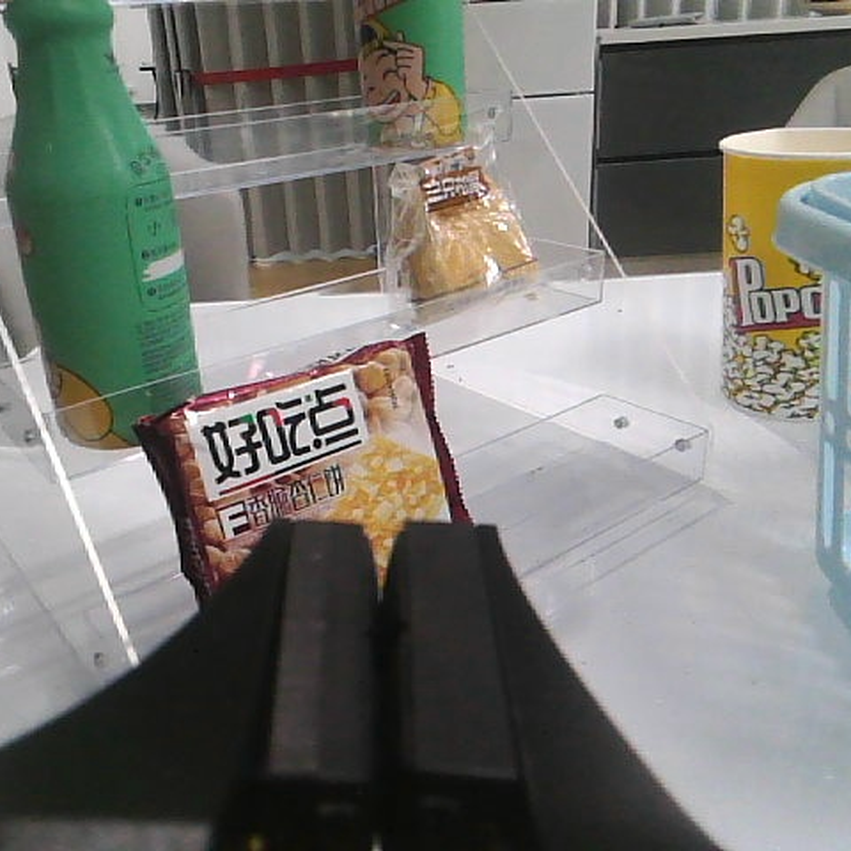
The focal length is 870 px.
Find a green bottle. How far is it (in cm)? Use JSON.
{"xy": [101, 233], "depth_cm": 34.7}
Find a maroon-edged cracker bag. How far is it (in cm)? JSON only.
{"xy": [304, 461], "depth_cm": 37.1}
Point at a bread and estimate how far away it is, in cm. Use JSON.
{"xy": [463, 233], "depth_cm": 48.7}
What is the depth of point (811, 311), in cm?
54.9
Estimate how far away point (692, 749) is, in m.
0.34
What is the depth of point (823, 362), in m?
0.38
